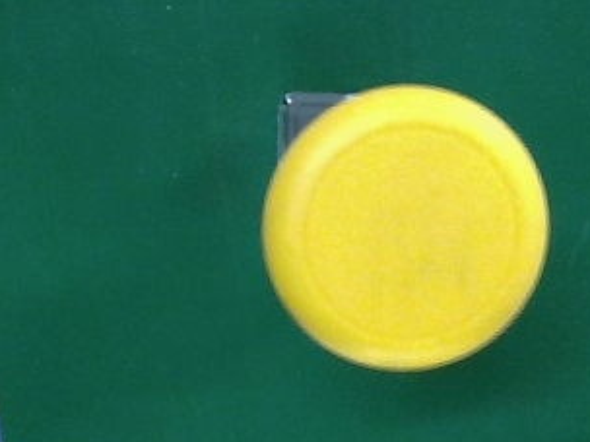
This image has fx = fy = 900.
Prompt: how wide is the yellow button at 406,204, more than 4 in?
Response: nope

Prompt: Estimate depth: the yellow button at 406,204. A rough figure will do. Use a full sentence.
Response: The z-distance from the camera to the yellow button at 406,204 is 0.14 m.

